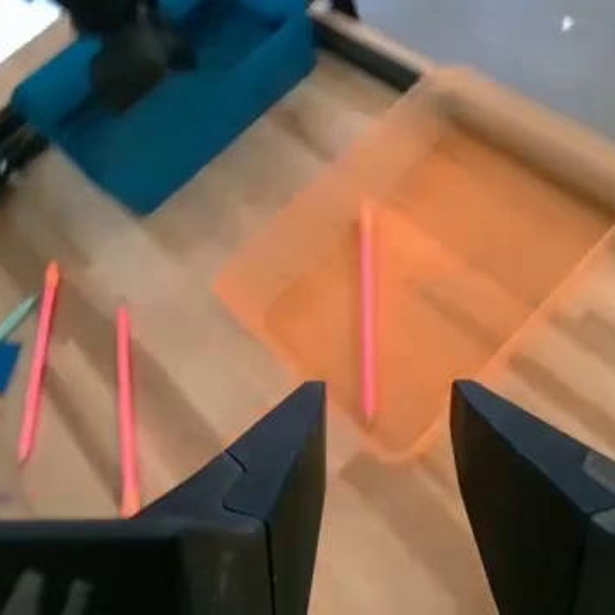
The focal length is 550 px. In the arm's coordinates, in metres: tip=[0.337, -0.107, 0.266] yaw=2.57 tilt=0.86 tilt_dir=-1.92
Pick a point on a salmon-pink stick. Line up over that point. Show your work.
Salmon-pink stick: pixel (29, 421)
Spot straight below the gripper: (466, 531)
Gap right in the image ≈ -0.340 m
Gap up in the image ≈ 0.087 m
Image right, in the arm's axes = (cos(yaw), sin(yaw)) = (cos(2.57), sin(2.57)) = (-0.841, 0.541)
Image up, in the arm's axes = (-sin(yaw), cos(yaw)) = (-0.541, -0.841)
Move = gap right × image right + gap up × image up = -0.340 × (-0.841, 0.541) + 0.087 × (-0.541, -0.841) = (0.239, -0.257) m
New position = tip + move = (0.337, -0.107) + (0.239, -0.257) = (0.576, -0.364) m
Length of the move = √(0.239² + (-0.257)²) = 0.351 m
Lined up already (within 0.02 m)? 0.351 ≥ 0.02, so no
